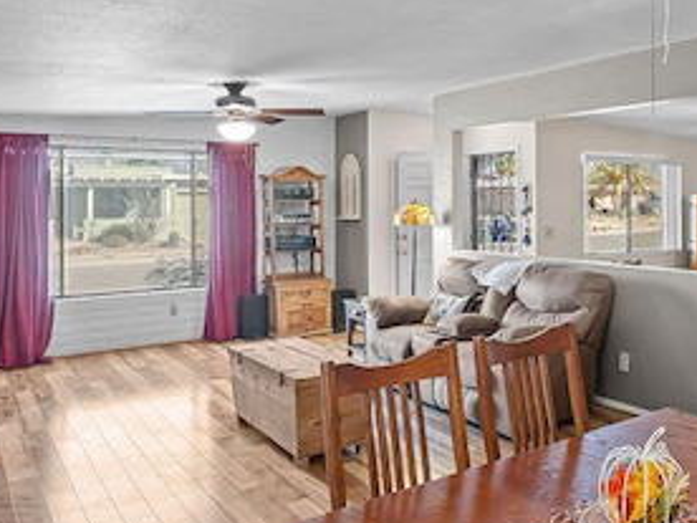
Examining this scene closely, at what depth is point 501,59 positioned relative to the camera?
473 centimetres

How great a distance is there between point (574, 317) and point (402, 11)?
2300mm

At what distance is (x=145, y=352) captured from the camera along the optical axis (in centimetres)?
796

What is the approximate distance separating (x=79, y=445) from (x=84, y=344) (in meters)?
3.14

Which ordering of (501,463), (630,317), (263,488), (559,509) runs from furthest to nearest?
1. (630,317)
2. (263,488)
3. (501,463)
4. (559,509)

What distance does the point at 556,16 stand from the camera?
3.55 meters

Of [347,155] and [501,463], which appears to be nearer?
[501,463]

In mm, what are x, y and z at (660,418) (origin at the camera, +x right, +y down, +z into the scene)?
(1069, 535, 2456)

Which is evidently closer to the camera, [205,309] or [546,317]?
[546,317]

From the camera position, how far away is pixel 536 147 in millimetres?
6674

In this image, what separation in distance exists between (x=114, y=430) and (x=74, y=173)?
11.8 ft

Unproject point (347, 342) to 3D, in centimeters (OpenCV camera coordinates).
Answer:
(5, 79, 776)

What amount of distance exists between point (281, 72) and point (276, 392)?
214 centimetres

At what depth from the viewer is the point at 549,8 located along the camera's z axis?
3.41 meters

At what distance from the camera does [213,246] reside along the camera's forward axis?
8344 mm

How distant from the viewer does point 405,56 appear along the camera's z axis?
4.69 m

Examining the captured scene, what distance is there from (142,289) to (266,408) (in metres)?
3.99

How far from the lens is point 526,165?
681 centimetres

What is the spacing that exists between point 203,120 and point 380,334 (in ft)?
11.4

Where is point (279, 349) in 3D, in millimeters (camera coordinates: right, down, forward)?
(-412, 571, 5213)

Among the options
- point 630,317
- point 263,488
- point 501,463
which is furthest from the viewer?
point 630,317

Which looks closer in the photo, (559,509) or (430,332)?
(559,509)

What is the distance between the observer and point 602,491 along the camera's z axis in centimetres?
158
